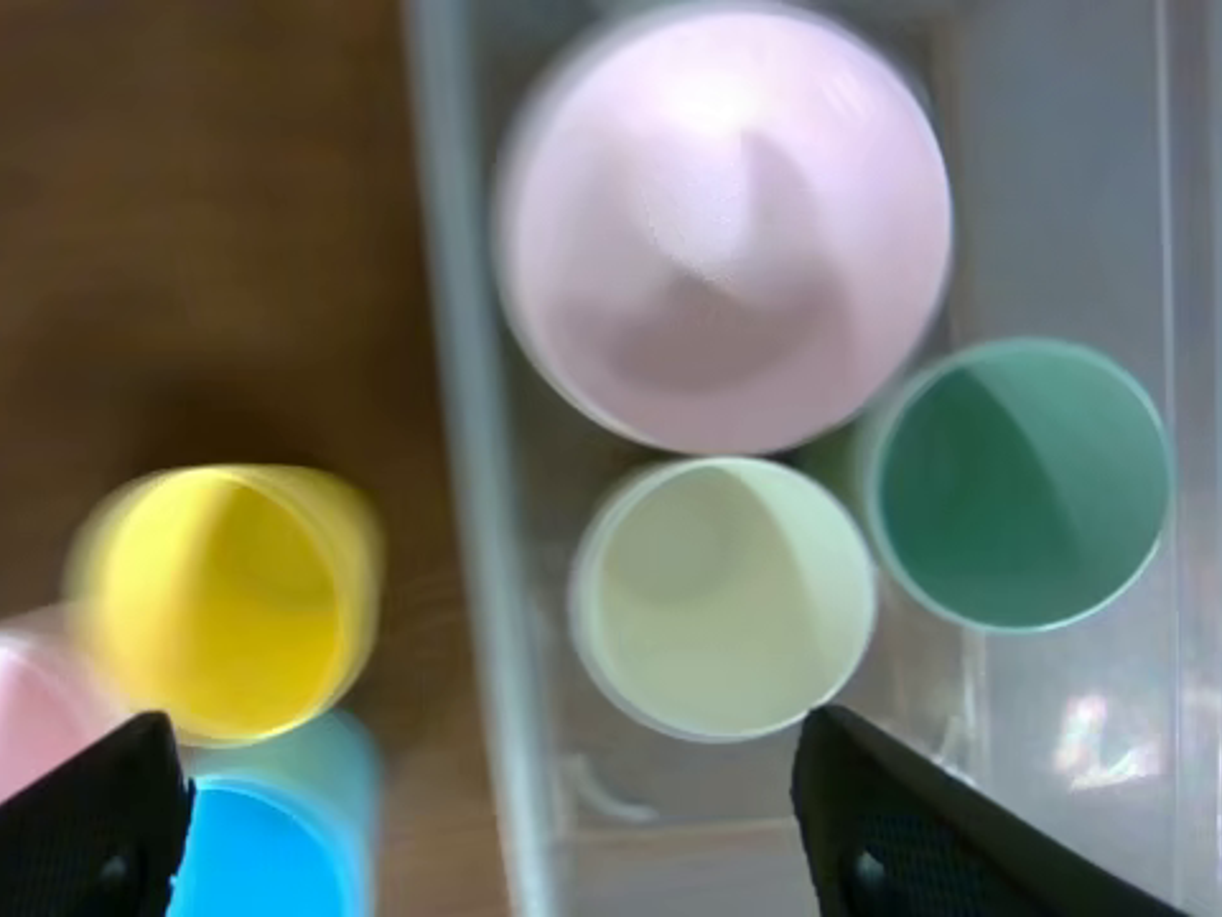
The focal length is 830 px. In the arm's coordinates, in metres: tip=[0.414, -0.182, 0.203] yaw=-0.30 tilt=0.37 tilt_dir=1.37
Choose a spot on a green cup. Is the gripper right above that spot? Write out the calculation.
Green cup: at (1001, 469)
Spot straight below the gripper: (518, 504)
Offset right in the image ≈ 0.144 m
Offset up in the image ≈ 0.021 m
Image right, in the arm's axes = (cos(yaw), sin(yaw)) = (cos(-0.30), sin(-0.30)) = (0.955, -0.296)
Image up, in the arm's axes = (-sin(yaw), cos(yaw)) = (0.296, 0.955)
Move = offset right × image right + offset up × image up = 0.144 × (0.955, -0.296) + 0.021 × (0.296, 0.955) = (0.144, -0.023) m
New position = tip + move = (0.414, -0.182) + (0.144, -0.023) = (0.558, -0.205) m
Length of the move = √(0.144² + (-0.023)²) = 0.146 m
Lined up (within 0.02 m)? 0.146 ≥ 0.02, so no
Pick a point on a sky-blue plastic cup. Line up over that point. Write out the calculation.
Sky-blue plastic cup: at (283, 816)
Spot straight below the gripper: (518, 504)
Offset right in the image ≈ -0.063 m
Offset up in the image ≈ -0.079 m
Image right, in the arm's axes = (cos(yaw), sin(yaw)) = (cos(-0.30), sin(-0.30)) = (0.955, -0.296)
Image up, in the arm's axes = (-sin(yaw), cos(yaw)) = (0.296, 0.955)
Move = offset right × image right + offset up × image up = -0.063 × (0.955, -0.296) + (-0.079) × (0.296, 0.955) = (-0.084, -0.057) m
New position = tip + move = (0.414, -0.182) + (-0.084, -0.057) = (0.330, -0.239) m
Length of the move = √((-0.084)² + (-0.057)²) = 0.102 m
Already lined up (within 0.02 m)? 0.102 ≥ 0.02, so no
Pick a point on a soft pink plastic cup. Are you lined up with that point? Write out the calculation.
Soft pink plastic cup: at (719, 240)
Spot straight below the gripper: (518, 504)
Offset right in the image ≈ 0.065 m
Offset up in the image ≈ 0.091 m
Image right, in the arm's axes = (cos(yaw), sin(yaw)) = (cos(-0.30), sin(-0.30)) = (0.955, -0.296)
Image up, in the arm's axes = (-sin(yaw), cos(yaw)) = (0.296, 0.955)
Move = offset right × image right + offset up × image up = 0.065 × (0.955, -0.296) + 0.091 × (0.296, 0.955) = (0.089, 0.068) m
New position = tip + move = (0.414, -0.182) + (0.089, 0.068) = (0.503, -0.114) m
Length of the move = √(0.089² + 0.068²) = 0.112 m
Lined up (within 0.02 m)? 0.112 ≥ 0.02, so no
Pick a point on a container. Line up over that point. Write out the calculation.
Container: at (1088, 103)
Spot straight below the gripper: (518, 504)
Offset right in the image ≈ 0.193 m
Offset up in the image ≈ 0.144 m
Image right, in the arm's axes = (cos(yaw), sin(yaw)) = (cos(-0.30), sin(-0.30)) = (0.955, -0.296)
Image up, in the arm's axes = (-sin(yaw), cos(yaw)) = (0.296, 0.955)
Move = offset right × image right + offset up × image up = 0.193 × (0.955, -0.296) + 0.144 × (0.296, 0.955) = (0.227, 0.080) m
New position = tip + move = (0.414, -0.182) + (0.227, 0.080) = (0.641, -0.102) m
Length of the move = √(0.227² + 0.080²) = 0.241 m
Already lined up (within 0.02 m)? 0.241 ≥ 0.02, so no
